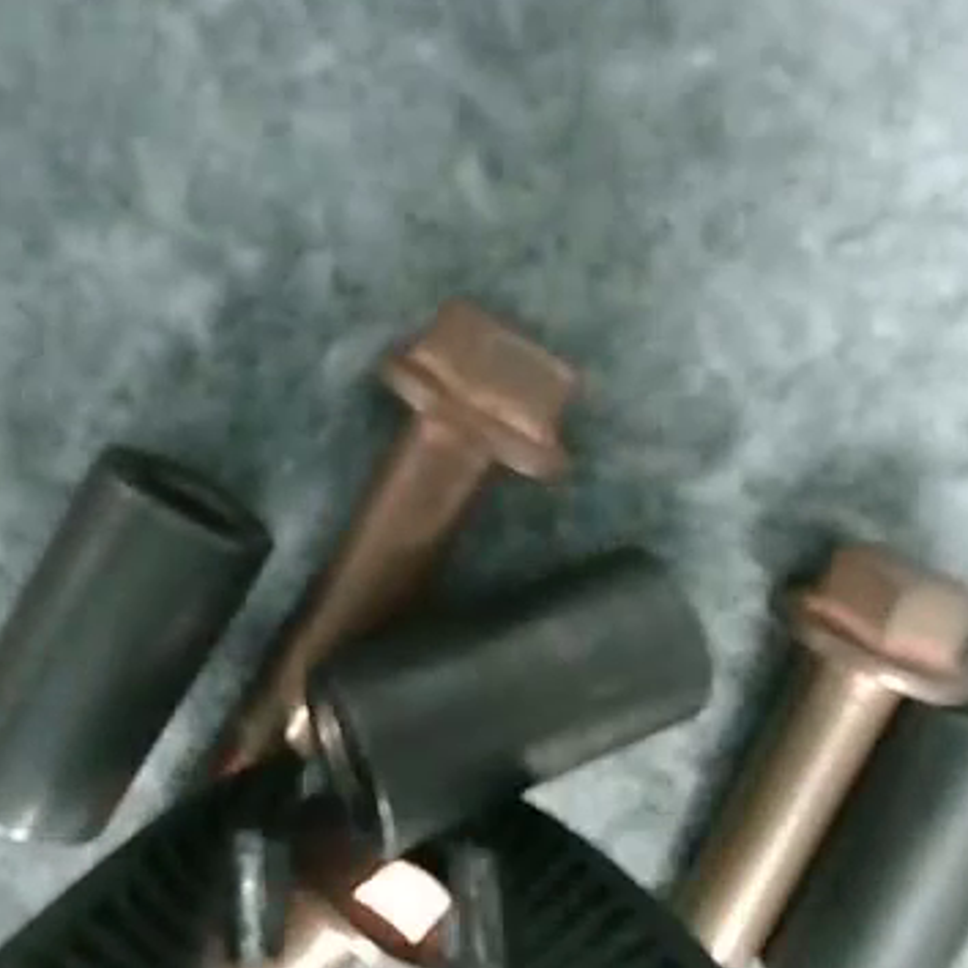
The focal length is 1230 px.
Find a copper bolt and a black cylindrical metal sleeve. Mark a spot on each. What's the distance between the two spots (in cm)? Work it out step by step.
Copper bolt: at (890, 627), depth ≈ 12.4 cm
Black cylindrical metal sleeve: at (154, 559), depth ≈ 11.6 cm
Gap in the image plane ≈ 7.2 cm
Depth gap = 12.4 − 11.6 = 0.8 cm
Distance = √(gap in the image plane² + depth gap²) = √(7.2² + 0.8²) = 7.2 cm
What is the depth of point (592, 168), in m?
0.121
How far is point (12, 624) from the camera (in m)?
0.122
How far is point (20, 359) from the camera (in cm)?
12.7
